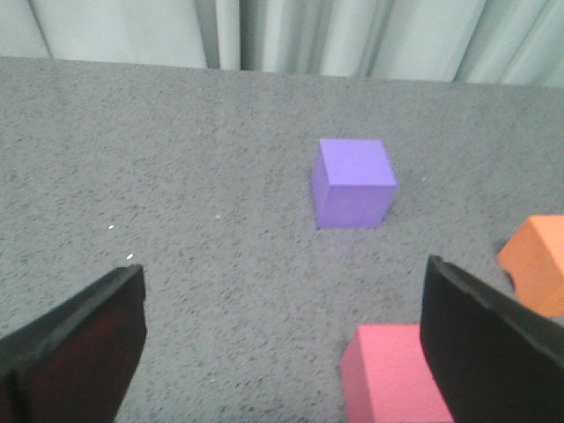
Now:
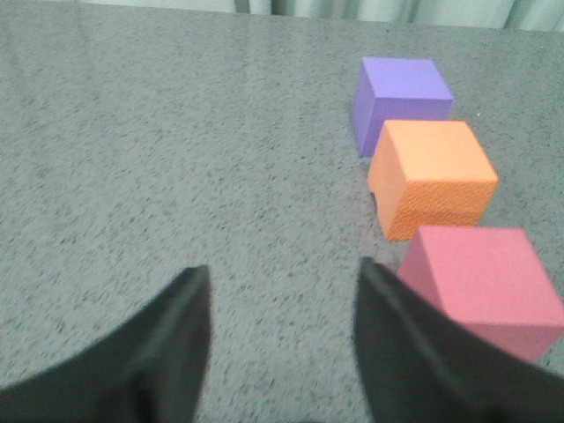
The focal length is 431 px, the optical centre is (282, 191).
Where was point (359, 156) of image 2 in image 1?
[316, 228]
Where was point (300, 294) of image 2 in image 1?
[260, 377]
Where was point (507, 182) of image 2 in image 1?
[444, 253]
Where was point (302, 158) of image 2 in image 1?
[266, 232]
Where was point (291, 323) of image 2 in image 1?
[251, 406]
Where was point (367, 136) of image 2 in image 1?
[322, 213]
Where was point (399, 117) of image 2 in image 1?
[350, 200]
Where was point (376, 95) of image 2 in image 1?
[330, 182]
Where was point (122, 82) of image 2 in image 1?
[99, 153]
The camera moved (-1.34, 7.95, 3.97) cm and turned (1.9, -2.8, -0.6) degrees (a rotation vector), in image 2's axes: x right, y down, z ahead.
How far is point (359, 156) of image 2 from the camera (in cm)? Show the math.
In image 1: (316, 228)
Lens distortion: small
With the camera's turn undone = (316, 228) rotated by (-1.9, 2.8, 0.6) degrees = (337, 243)
Disparity in y = 243 - 156 = 87 px
Pixels from centre = 243 - 191 = 52 px
Depth = (focal length * move down - pixels from centre * move ahead) / disparity = (431 * 7.95 - 52 * 3.97) / 87 = (3426.45 - 206.44) / 87 = 3220.01 / 87 = 37.0 cm
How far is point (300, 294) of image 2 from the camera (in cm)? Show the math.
In image 1: (260, 377)
Lens distortion: small
With the camera's turn undone = (260, 377) rotated by (-1.9, 2.8, 0.6) degrees = (279, 394)
Disparity in y = 394 - 294 = 100 px
Pixels from centre = 394 - 191 = 203 px
Depth = (focal length * move down - pixels from centre * move ahead) / disparity = (431 * 7.95 - 203 * 3.97) / 100 = (3426.45 - 805.91) / 100 = 2620.54 / 100 = 26.2 cm
